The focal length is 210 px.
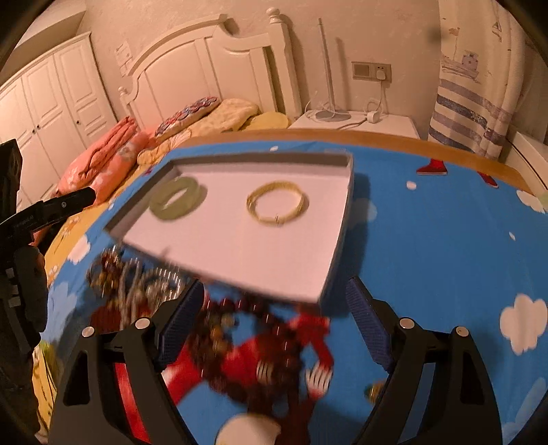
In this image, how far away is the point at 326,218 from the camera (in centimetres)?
19.7

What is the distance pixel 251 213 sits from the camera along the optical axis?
217 millimetres

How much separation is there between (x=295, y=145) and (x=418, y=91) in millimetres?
818

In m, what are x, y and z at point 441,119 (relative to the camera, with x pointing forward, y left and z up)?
(0.444, -0.524, 0.338)

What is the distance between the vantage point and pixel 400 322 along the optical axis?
67 mm

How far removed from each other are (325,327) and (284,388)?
0.051m

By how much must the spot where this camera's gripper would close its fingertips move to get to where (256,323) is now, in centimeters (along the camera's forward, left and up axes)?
(1.2, 1.5, -3.4)

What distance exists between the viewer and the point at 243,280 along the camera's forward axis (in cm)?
16.8

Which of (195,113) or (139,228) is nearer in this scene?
(139,228)

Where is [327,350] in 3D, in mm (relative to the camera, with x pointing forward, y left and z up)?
(119, -34, -81)

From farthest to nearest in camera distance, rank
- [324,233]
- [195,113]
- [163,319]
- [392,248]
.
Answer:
1. [195,113]
2. [324,233]
3. [392,248]
4. [163,319]

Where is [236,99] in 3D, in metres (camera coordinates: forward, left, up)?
(0.937, 0.201, 0.660)

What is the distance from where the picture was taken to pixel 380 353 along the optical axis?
0.063 meters

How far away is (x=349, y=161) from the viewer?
0.701 feet

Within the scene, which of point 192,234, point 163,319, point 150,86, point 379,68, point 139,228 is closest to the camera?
point 163,319

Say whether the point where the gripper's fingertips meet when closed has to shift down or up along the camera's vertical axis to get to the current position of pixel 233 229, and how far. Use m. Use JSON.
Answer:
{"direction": "up", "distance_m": 0.034}

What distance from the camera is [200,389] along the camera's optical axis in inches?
4.33

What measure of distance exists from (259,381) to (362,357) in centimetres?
6.9

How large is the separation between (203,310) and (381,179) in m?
0.230

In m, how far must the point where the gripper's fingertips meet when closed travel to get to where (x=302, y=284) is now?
0.034

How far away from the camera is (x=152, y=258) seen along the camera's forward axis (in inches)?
7.12

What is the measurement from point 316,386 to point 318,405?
0.014 m

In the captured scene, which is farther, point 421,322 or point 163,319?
point 421,322

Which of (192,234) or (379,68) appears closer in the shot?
(192,234)

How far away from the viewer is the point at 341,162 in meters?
0.222

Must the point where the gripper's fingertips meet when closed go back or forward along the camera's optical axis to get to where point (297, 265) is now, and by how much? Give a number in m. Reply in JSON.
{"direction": "forward", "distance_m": 0.039}
